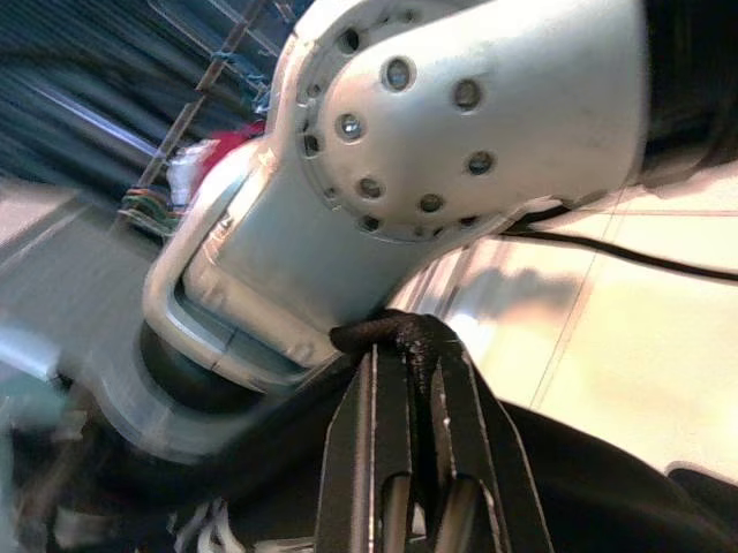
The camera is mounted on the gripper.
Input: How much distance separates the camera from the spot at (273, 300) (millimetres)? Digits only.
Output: 118
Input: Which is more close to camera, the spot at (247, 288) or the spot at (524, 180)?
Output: spot at (524, 180)
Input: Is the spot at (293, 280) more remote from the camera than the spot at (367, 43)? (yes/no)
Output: yes
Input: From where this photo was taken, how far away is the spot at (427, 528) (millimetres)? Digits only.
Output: 66
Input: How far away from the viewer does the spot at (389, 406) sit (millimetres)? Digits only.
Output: 73
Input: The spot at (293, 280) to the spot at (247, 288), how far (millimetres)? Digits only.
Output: 12
